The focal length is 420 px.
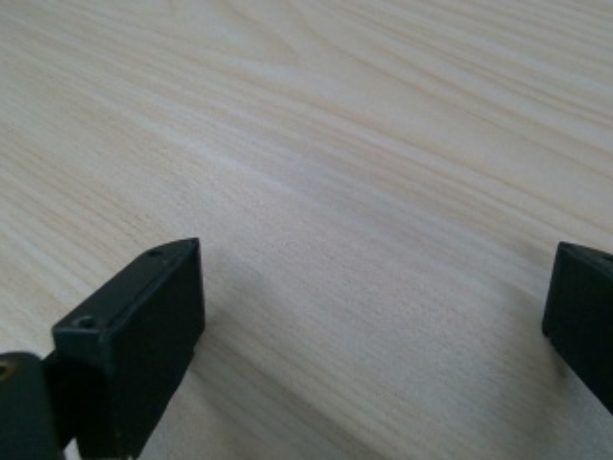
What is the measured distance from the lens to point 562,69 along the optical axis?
0.142 meters

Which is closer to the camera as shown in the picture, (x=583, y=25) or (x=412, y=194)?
(x=412, y=194)

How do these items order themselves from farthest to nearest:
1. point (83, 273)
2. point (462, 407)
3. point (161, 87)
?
point (161, 87) > point (83, 273) > point (462, 407)

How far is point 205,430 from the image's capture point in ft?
0.314

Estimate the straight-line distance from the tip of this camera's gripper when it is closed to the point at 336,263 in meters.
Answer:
0.008

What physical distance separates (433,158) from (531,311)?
0.173ft

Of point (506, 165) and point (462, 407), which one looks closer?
point (462, 407)

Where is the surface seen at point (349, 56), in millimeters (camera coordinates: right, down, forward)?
(16, -63, 149)

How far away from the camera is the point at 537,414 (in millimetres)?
93

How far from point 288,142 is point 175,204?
3.9 centimetres

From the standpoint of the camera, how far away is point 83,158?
133 millimetres

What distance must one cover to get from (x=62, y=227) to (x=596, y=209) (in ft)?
0.505

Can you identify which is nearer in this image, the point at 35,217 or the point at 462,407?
the point at 462,407

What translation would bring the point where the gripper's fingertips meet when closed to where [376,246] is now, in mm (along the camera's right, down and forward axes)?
(3, -2, 3)

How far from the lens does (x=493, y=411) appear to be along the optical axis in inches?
3.68

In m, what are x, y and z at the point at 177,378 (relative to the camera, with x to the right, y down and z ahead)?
(-0.023, 0.027, 0.077)

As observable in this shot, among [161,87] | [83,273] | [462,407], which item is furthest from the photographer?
[161,87]

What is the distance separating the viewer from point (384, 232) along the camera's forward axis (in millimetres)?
116

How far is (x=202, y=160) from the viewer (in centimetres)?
13.1

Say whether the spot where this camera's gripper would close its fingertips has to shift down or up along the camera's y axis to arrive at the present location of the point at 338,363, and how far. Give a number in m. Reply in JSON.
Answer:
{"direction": "down", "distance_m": 0.026}

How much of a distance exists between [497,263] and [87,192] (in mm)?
119

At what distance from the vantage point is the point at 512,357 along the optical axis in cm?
9.9

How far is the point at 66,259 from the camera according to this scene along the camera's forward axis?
0.117m

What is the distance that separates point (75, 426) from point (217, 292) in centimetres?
5.5

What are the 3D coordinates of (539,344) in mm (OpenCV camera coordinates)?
(58, 28, 100)

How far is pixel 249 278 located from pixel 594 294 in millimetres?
78

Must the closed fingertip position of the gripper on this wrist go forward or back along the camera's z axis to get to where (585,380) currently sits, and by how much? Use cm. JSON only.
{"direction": "back", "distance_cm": 3.6}
